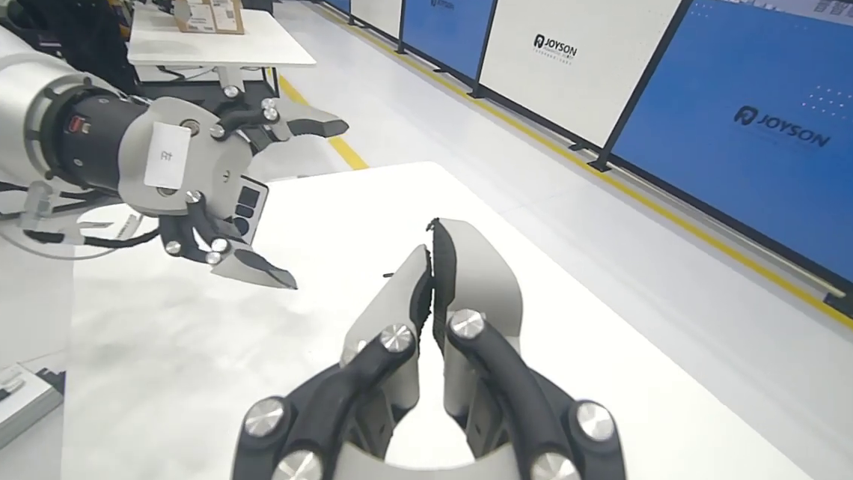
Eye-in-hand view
approx. length of the white label located at (x=171, y=139):
38 mm.
